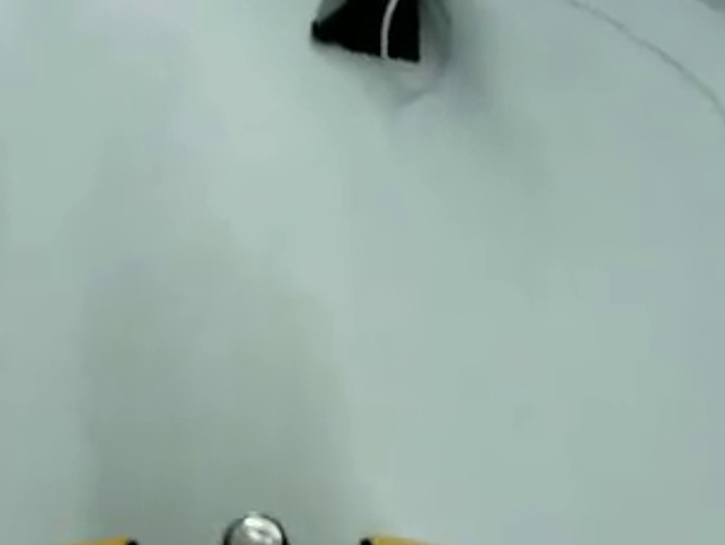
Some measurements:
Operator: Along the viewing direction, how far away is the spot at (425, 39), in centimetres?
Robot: Close to 32.3 cm.
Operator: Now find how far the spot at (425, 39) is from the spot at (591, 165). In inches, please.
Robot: Roughly 5.5 in.
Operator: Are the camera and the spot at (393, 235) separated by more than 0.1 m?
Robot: yep
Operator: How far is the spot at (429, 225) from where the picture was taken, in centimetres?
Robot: The depth is 22.8 cm.
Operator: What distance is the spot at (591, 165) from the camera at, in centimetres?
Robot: The spot at (591, 165) sits about 27.3 cm away.
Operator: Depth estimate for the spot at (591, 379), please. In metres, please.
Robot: 0.196 m, roughly.
